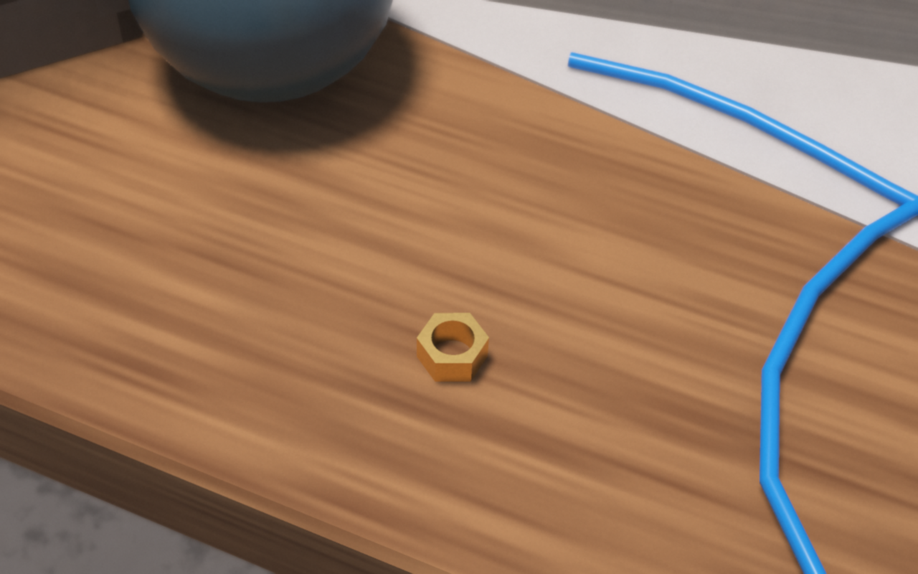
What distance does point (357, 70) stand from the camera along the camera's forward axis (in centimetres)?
33.0

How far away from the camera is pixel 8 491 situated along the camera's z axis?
1064 millimetres

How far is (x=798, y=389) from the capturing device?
0.27 metres

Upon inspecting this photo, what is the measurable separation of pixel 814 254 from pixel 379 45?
121 millimetres

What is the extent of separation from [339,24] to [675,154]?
0.09 m

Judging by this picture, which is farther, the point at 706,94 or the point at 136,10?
the point at 706,94

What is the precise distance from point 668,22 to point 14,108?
165 mm

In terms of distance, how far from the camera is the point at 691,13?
33.7cm

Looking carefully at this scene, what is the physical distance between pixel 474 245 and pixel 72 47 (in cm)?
11.6

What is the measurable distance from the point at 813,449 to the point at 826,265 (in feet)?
0.15

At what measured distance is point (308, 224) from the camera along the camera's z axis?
29.7cm

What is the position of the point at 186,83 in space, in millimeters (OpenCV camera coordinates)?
(-67, -50, 325)

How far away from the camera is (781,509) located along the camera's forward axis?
0.25 m

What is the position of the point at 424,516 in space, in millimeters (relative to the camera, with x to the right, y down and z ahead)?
(-6, 44, 250)

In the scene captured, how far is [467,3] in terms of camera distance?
0.35m

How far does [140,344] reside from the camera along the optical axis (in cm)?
27.4

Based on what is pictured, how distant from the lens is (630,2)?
33.9 cm

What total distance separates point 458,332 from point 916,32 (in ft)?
0.48

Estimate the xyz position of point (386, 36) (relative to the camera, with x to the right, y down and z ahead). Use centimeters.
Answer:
(-1.9, -6.5, 33.9)

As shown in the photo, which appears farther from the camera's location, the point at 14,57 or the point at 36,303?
the point at 14,57

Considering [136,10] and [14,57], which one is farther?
[14,57]
